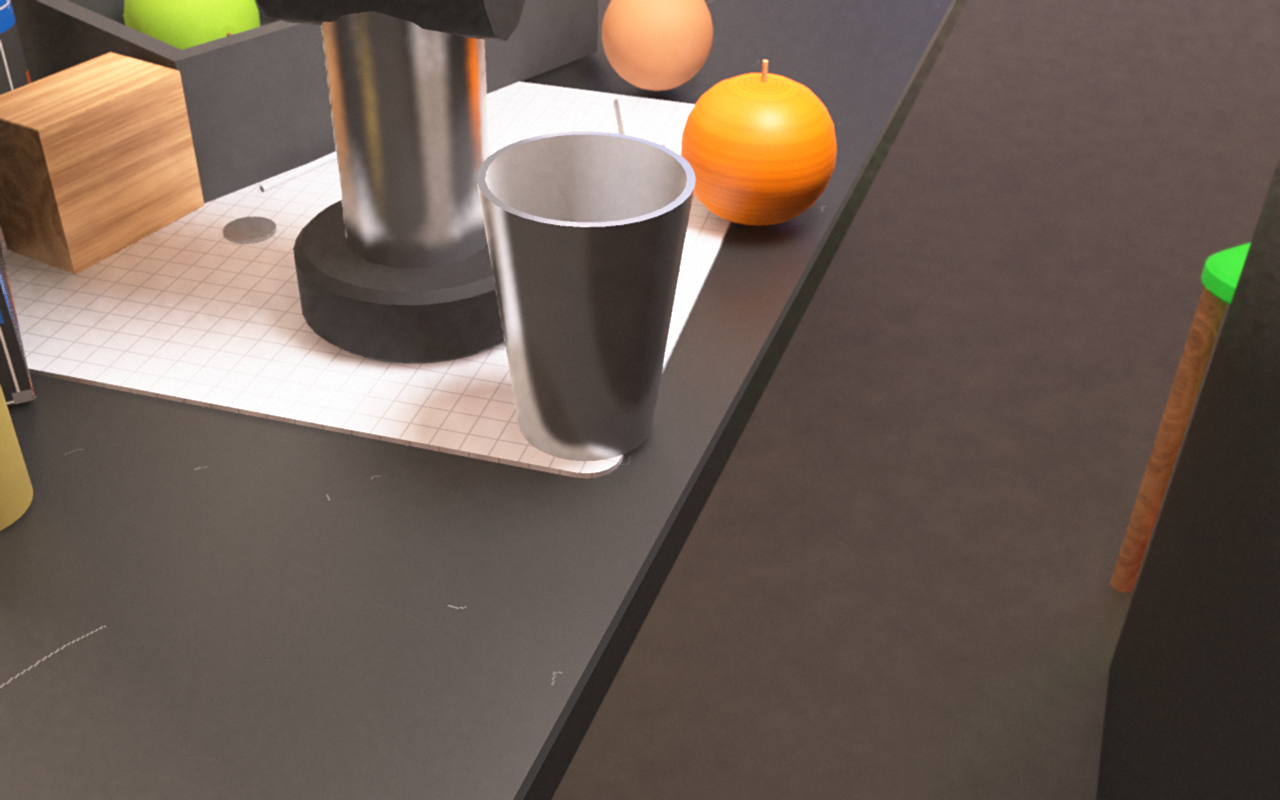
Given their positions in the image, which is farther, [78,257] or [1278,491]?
[1278,491]

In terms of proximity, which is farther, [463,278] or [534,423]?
[463,278]

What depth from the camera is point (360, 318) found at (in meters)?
0.534

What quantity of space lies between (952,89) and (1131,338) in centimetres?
105.7

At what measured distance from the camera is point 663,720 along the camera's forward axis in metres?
1.450

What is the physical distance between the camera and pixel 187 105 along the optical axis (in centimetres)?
63.2

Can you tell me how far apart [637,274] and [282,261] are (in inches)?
9.45

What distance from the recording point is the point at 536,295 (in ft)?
1.477

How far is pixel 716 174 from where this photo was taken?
621 mm

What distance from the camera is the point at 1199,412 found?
1284 millimetres

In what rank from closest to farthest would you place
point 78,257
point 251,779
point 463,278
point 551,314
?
point 251,779 → point 551,314 → point 463,278 → point 78,257

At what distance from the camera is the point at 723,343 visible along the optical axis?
1.876 feet

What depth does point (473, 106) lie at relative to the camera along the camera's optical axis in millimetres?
521

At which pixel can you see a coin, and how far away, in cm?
(249, 230), 63.6 cm

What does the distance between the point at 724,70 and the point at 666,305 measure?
1.343 ft

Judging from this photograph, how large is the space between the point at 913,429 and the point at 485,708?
62.01 inches

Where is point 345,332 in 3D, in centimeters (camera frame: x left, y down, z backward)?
(12.2, -2.8, -54.2)

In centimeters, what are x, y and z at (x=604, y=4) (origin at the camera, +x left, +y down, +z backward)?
(2.5, -28.2, -93.4)
